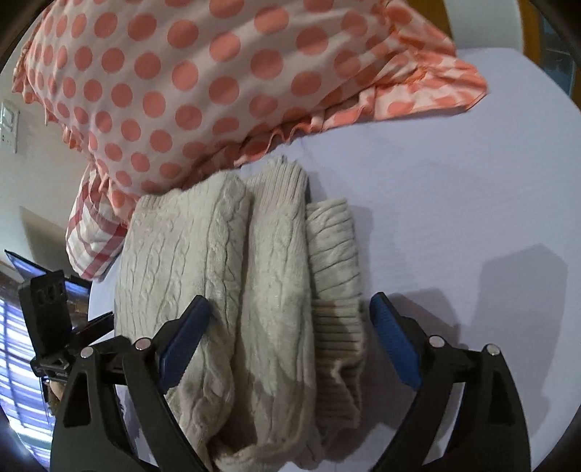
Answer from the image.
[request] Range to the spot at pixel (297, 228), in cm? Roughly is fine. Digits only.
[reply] 13
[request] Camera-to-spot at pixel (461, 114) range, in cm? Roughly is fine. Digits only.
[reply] 13
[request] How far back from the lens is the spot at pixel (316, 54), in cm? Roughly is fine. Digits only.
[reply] 14
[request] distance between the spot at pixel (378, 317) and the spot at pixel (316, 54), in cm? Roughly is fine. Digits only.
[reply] 20
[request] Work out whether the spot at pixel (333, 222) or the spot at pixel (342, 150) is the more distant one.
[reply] spot at pixel (342, 150)
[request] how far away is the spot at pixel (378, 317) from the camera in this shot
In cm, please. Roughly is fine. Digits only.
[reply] 10
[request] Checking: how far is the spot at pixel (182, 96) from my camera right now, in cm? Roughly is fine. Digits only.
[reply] 16
